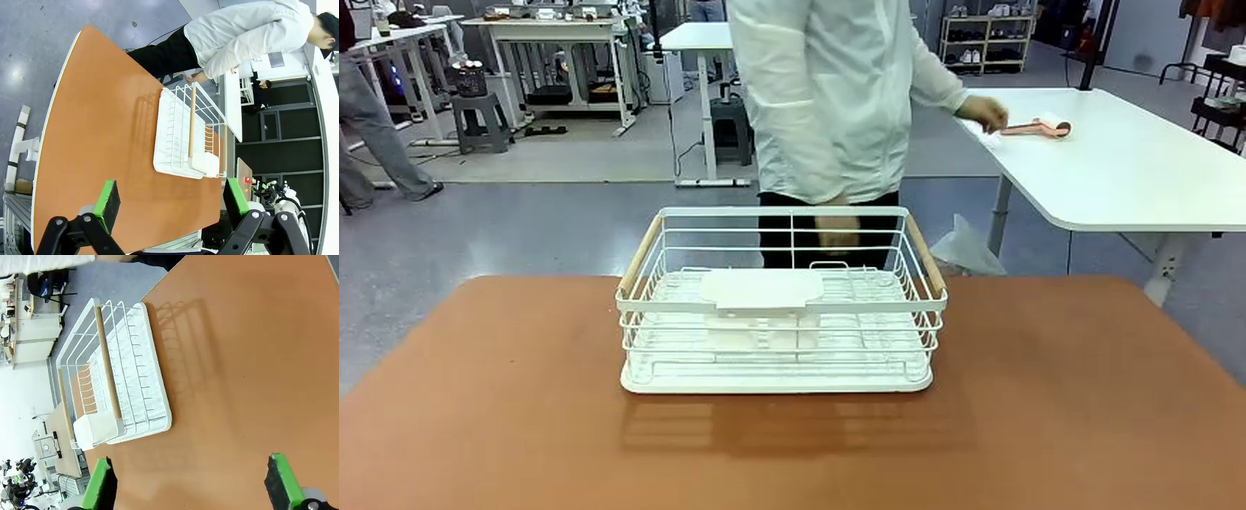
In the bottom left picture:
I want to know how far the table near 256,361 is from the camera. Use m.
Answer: It's roughly 0.421 metres from the lens.
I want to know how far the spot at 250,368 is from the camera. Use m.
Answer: It's roughly 0.433 metres from the lens.
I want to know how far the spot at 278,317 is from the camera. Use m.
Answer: It's roughly 0.382 metres from the lens.
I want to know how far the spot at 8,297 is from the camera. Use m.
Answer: It's roughly 4.031 metres from the lens.
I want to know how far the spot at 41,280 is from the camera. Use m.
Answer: It's roughly 3.368 metres from the lens.
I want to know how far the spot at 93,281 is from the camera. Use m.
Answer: It's roughly 3.227 metres from the lens.
